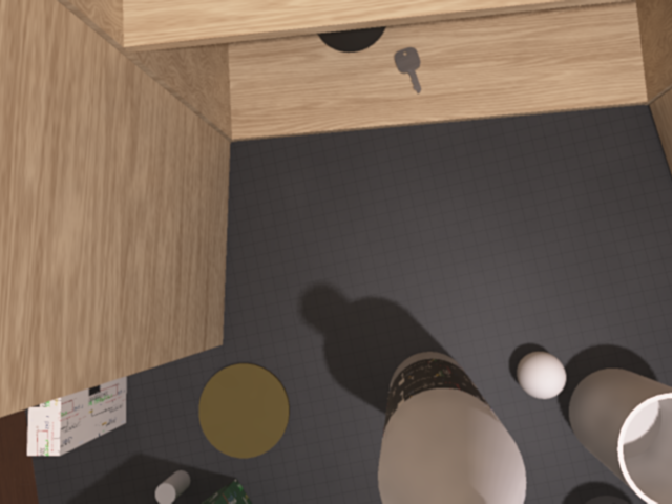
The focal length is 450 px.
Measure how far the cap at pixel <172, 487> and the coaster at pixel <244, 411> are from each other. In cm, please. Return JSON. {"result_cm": 8.6}
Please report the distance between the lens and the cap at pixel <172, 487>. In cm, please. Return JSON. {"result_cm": 41.4}
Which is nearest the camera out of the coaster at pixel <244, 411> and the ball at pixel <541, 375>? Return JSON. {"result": "ball"}
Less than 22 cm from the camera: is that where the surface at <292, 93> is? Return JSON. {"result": false}
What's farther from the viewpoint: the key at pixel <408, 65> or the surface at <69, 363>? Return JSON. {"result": "key at pixel <408, 65>"}
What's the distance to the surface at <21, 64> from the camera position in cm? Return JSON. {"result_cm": 21.6}
